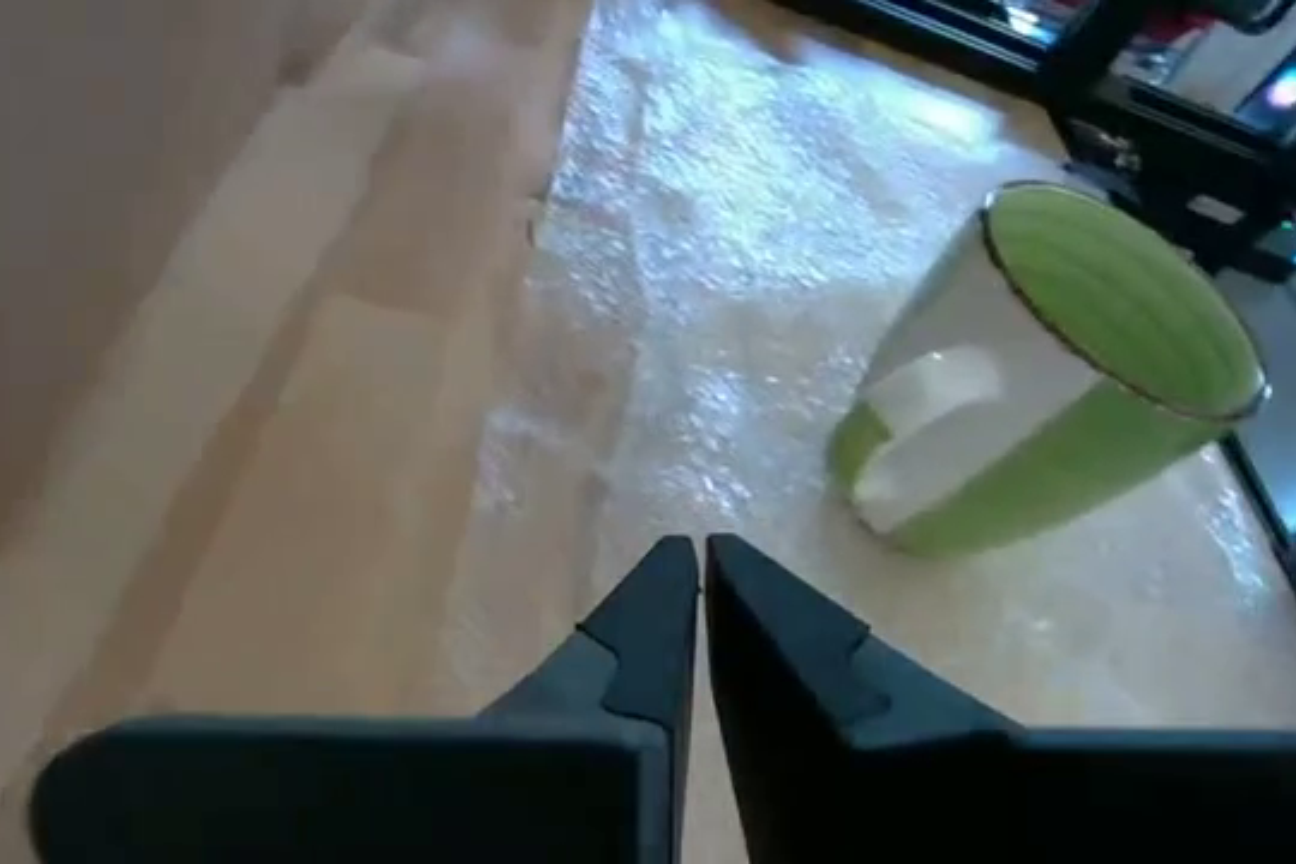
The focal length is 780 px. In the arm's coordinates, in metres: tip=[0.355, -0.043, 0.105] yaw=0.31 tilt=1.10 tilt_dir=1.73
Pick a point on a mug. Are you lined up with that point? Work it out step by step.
Mug: at (1059, 382)
Where the gripper would land if lowered vertically: (552, 804)
Error right in the image ≈ 0.100 m
Error up in the image ≈ 0.075 m
Image right, in the arm's axes = (cos(yaw), sin(yaw)) = (cos(0.31), sin(0.31)) = (0.952, 0.305)
Image up, in the arm's axes = (-sin(yaw), cos(yaw)) = (-0.305, 0.952)
Move = error right · image right + error up · image up = 0.100 · (0.952, 0.305) + 0.075 · (-0.305, 0.952) = (0.072, 0.102) m
Target = tip + move = (0.355, -0.043) + (0.072, 0.102) = (0.427, 0.059) m
Length of the move = √(0.072² + 0.102²) = 0.125 m
Lined up (within 0.02 m)? 0.125 ≥ 0.02, so no
